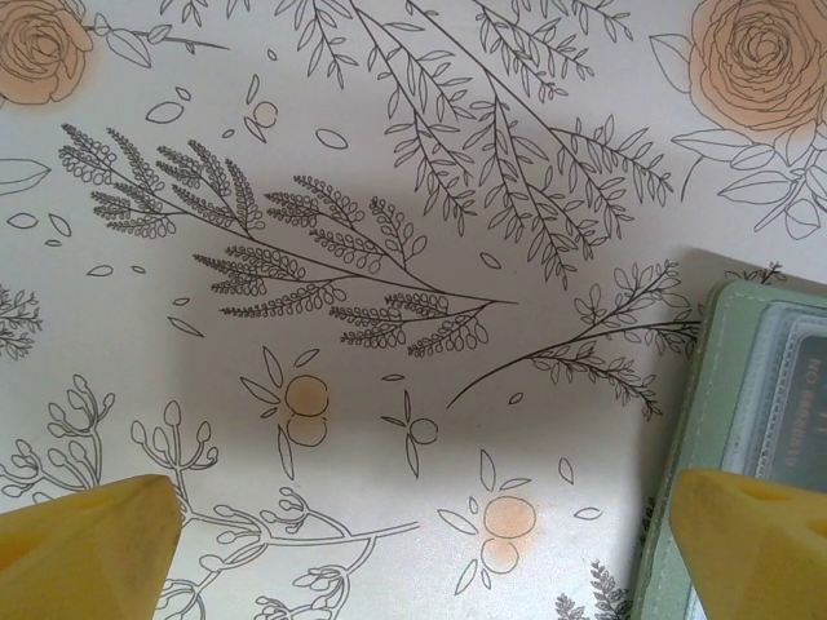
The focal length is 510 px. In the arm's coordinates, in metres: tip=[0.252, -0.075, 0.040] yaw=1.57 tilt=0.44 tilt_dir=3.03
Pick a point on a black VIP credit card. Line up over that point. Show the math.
Black VIP credit card: pixel (799, 455)
Where the gripper would land: (420, 450)
Error right in the picture: about 0.090 m
Error up in the picture: about -0.003 m
Picture right, in the arm's axes = (cos(yaw), sin(yaw)) = (cos(1.57), sin(1.57)) = (0.001, 1.000)
Picture up, in the arm's axes = (-sin(yaw), cos(yaw)) = (-1.000, 0.001)
Move = error right * picture right + error up * picture up = 0.090 * (0.001, 1.000) + (-0.003) * (-1.000, 0.001) = (0.003, 0.090) m
Goal = tip + move = (0.252, -0.075) + (0.003, 0.090) = (0.255, 0.015) m
Length of the move = sqrt(0.003^2 + 0.090^2) = 0.090 m
Lined up to begin with (within 0.02 m)? 0.090 >= 0.02, so no
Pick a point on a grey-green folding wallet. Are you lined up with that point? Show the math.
Grey-green folding wallet: pixel (753, 410)
Where the gripper would land: (420, 450)
Error right in the picture: about 0.080 m
Error up in the picture: about 0.008 m
Picture right, in the arm's axes = (cos(yaw), sin(yaw)) = (cos(1.57), sin(1.57)) = (0.001, 1.000)
Picture up, in the arm's axes = (-sin(yaw), cos(yaw)) = (-1.000, 0.001)
Move = error right * picture right + error up * picture up = 0.080 * (0.001, 1.000) + 0.008 * (-1.000, 0.001) = (-0.008, 0.080) m
Goal = tip + move = (0.252, -0.075) + (-0.008, 0.080) = (0.244, 0.005) m
Length of the move = sqrt((-0.008)^2 + 0.080^2) = 0.080 m
Lined up (within 0.02 m)? 0.080 >= 0.02, so no
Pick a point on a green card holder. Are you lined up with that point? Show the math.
Green card holder: pixel (733, 339)
Where the gripper would land: (420, 450)
Error right in the picture: about 0.075 m
Error up in the picture: about 0.025 m
Picture right, in the arm's axes = (cos(yaw), sin(yaw)) = (cos(1.57), sin(1.57)) = (0.001, 1.000)
Picture up, in the arm's axes = (-sin(yaw), cos(yaw)) = (-1.000, 0.001)
Move = error right * picture right + error up * picture up = 0.075 * (0.001, 1.000) + 0.025 * (-1.000, 0.001) = (-0.025, 0.075) m
Goal = tip + move = (0.252, -0.075) + (-0.025, 0.075) = (0.227, 0.000) m
Length of the move = sqrt((-0.025)^2 + 0.075^2) = 0.079 m
Lined up (within 0.02 m)? 0.079 >= 0.02, so no
